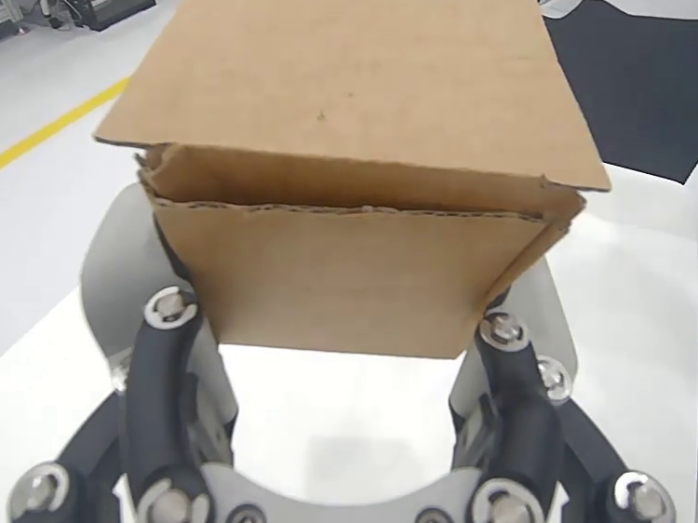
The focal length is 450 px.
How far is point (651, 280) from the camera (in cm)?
45.3
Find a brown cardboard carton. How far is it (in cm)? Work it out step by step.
Location: (348, 182)
Opposite edges: (98, 129), (604, 172)
Size in the image = sqrt((604 - 98)^2 + (172 - 129)^2) = 508 px
Actual size ≈ 8.4 cm
Depth = focal length * actual size / size in the image = 450 * 8.4 / 508 = 7.4 cm
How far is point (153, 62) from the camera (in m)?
0.085
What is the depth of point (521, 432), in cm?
7.4
